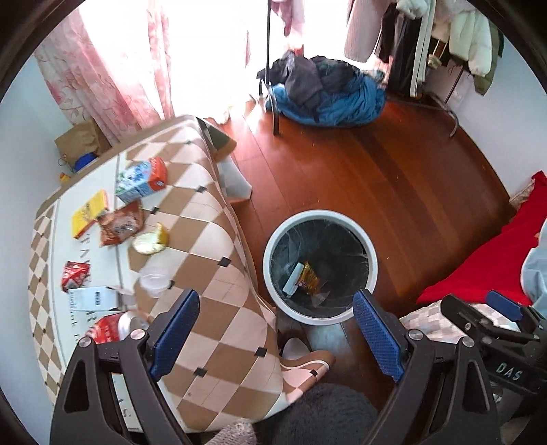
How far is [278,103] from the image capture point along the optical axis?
863 mm

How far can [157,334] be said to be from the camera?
6.9 centimetres

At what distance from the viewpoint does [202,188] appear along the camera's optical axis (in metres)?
0.307

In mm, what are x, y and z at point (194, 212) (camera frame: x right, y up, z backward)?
(-118, 30, -290)

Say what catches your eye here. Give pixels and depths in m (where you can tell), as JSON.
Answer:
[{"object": "yellow-red wrapper", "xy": [309, 279], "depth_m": 0.631}, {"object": "white box", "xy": [94, 298]}, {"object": "yellow packet", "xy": [87, 214]}, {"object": "small red wrapper", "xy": [75, 276]}, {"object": "red snack bag", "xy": [120, 223], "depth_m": 0.262}, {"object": "red can", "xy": [113, 327], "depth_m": 0.182}]

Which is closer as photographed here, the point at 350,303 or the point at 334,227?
the point at 350,303

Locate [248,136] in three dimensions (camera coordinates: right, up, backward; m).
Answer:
(-0.132, 0.473, -0.961)

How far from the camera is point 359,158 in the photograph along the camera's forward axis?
2.969ft

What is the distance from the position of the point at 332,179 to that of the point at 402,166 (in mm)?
423

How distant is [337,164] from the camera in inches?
34.97

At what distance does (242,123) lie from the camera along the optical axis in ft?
3.303

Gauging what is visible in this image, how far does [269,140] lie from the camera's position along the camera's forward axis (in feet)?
3.105

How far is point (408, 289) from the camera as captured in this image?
671mm

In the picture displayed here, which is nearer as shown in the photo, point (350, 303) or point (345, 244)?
point (350, 303)

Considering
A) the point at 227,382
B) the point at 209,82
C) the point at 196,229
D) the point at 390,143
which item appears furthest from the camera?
the point at 390,143

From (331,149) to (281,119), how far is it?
0.322 meters

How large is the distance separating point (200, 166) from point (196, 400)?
1.163 feet

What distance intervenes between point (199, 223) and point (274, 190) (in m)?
0.583
